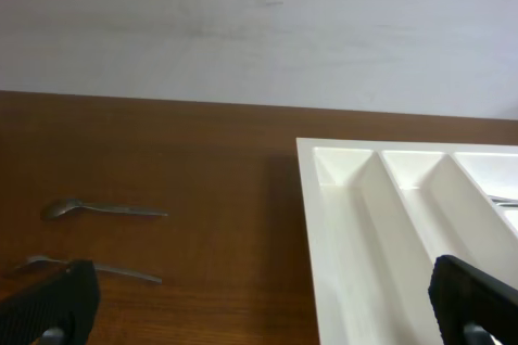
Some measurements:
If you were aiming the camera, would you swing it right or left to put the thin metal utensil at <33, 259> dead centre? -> Left
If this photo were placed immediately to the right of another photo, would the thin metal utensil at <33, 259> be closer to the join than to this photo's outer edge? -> Yes
